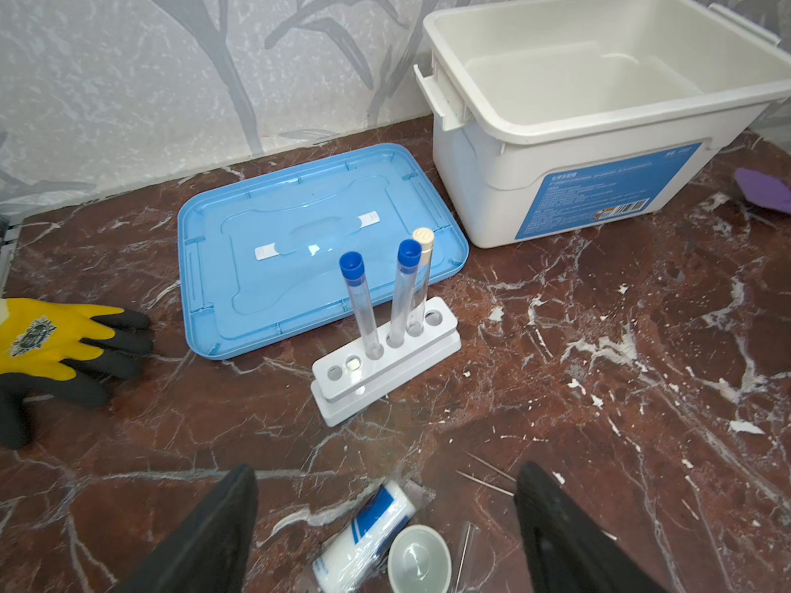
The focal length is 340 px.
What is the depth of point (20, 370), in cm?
32.7
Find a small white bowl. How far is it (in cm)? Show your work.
Position in the image: (420, 560)
Opposite edges: (388, 558), (450, 558)
Size in the image = 450 - 388 = 62 px
Real size ≈ 4.5 cm
Depth = focal length · real size / size in the image = 340 · 4.5 / 62 = 24.7 cm
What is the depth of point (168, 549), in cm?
6.5
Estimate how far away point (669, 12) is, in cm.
41.9
